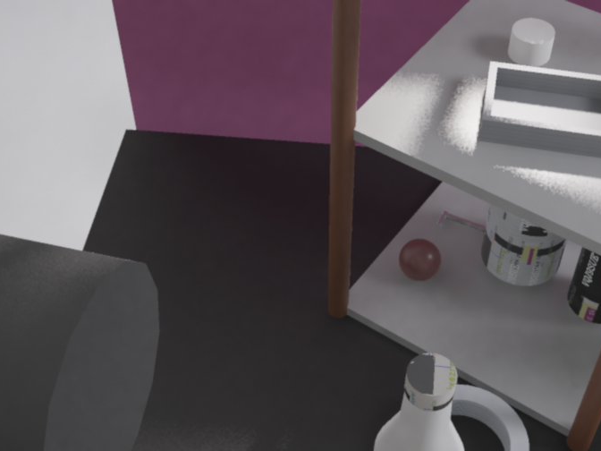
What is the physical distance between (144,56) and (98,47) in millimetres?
1618

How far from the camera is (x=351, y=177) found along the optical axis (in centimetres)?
74.0

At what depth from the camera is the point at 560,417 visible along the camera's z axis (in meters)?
0.785

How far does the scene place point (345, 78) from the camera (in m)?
0.664

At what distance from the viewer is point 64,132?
2.362 meters

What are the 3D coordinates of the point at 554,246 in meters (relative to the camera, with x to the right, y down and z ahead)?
(0.226, 0.019, 0.837)

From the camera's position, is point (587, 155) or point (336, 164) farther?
point (336, 164)

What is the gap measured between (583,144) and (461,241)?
25.9 centimetres

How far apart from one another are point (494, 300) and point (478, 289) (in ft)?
0.061

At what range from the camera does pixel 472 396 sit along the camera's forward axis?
784mm

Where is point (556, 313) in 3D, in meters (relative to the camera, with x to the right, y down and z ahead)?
(0.234, 0.081, 0.858)

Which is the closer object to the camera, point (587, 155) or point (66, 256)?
point (66, 256)

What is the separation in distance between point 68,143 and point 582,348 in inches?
68.54

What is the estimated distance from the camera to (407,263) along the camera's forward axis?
0.863 metres

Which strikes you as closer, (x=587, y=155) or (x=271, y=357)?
(x=587, y=155)

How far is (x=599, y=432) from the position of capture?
787 millimetres

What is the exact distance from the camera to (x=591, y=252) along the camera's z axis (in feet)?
2.605

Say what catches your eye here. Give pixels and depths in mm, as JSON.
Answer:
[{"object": "cylinder", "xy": [531, 42], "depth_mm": 737}, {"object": "hex key", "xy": [459, 220], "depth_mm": 932}, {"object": "ball", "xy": [419, 259], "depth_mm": 857}, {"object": "tray", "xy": [558, 111], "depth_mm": 711}]
